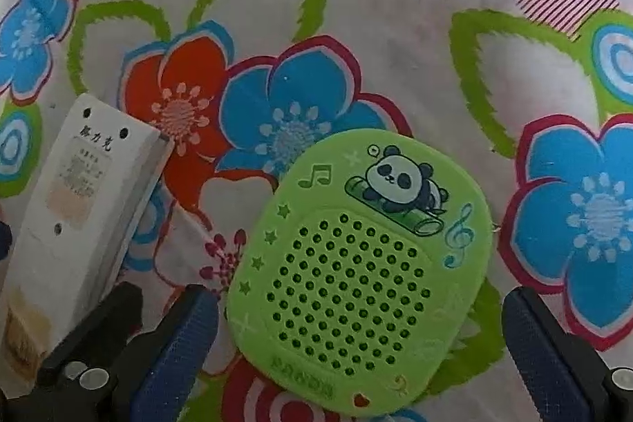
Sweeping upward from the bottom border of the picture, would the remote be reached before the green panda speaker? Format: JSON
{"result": "no"}
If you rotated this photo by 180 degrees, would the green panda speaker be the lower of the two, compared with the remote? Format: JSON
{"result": "no"}
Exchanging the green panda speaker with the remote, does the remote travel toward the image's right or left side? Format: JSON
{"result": "right"}
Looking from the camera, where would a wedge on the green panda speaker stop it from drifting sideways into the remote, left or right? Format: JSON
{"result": "left"}
